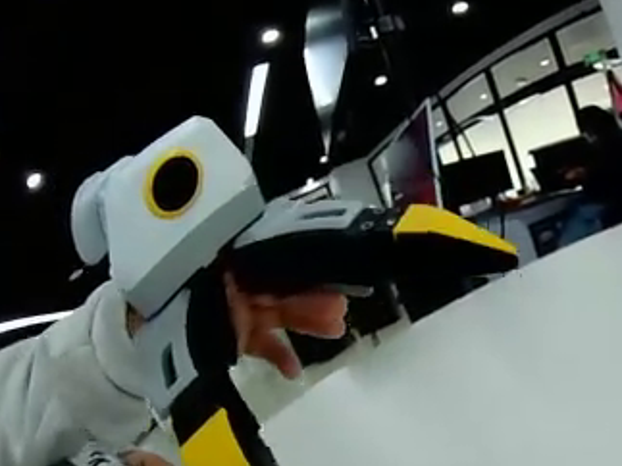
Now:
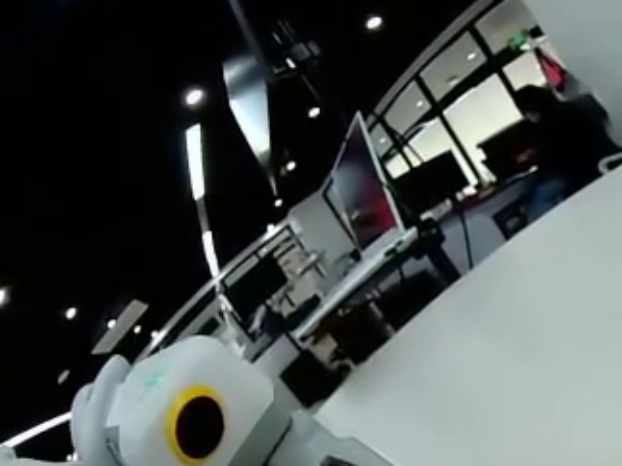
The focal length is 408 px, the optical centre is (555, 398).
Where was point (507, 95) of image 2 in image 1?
[570, 109]
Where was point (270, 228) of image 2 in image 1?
[310, 182]
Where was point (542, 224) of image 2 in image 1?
[580, 246]
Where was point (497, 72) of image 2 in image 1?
[566, 84]
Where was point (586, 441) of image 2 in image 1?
out of view
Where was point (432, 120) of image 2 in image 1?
[491, 115]
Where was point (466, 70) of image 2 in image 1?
[537, 75]
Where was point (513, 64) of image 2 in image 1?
[583, 80]
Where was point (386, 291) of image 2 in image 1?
hidden
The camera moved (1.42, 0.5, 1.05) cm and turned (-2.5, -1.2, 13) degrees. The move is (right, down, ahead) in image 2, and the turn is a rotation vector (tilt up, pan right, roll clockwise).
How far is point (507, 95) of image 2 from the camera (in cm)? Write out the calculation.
Same point in image 1: (570, 109)
Lens distortion: too large to triangulate
Depth by eye ≈ 264.7 cm
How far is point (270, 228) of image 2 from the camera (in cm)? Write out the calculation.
Same point in image 1: (310, 182)
Lens distortion: too large to triangulate
Depth by eye ≈ 359.5 cm
